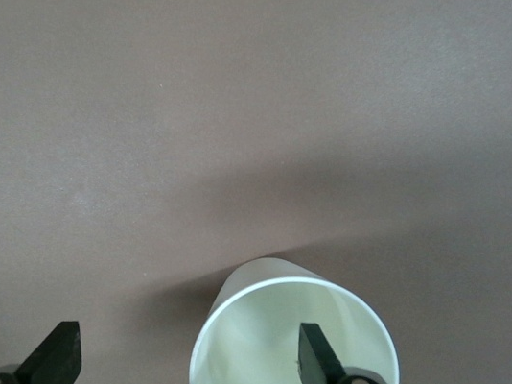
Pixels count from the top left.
Tell me if the tool tip is pointed at the white cup with no more than 5cm of miss. (yes/no)
yes
How far in front of the end effector tip, along its axis, is the white cup? Report lengths in centimeters.
1.8cm
